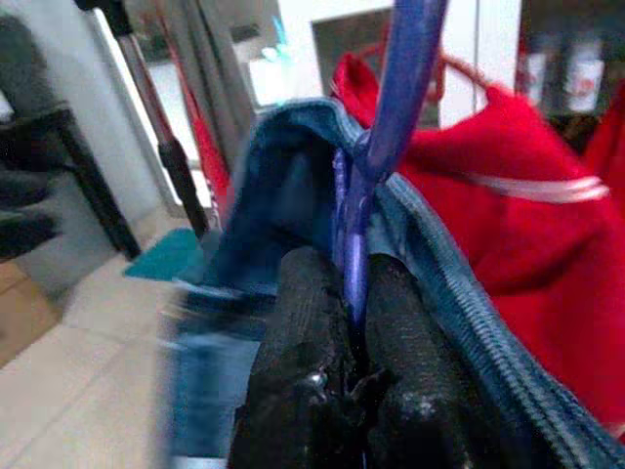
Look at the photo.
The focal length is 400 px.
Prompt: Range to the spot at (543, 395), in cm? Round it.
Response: Approximately 7 centimetres.

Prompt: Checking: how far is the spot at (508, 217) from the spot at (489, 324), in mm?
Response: My estimate is 143 millimetres.

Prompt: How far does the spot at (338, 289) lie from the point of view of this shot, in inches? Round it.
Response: It's roughly 3 inches from the lens.

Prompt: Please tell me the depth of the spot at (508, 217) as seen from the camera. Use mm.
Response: I'd say 201 millimetres.

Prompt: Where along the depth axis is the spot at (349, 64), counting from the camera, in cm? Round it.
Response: Its depth is about 36 centimetres.

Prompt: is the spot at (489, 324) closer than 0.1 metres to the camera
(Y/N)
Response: Y

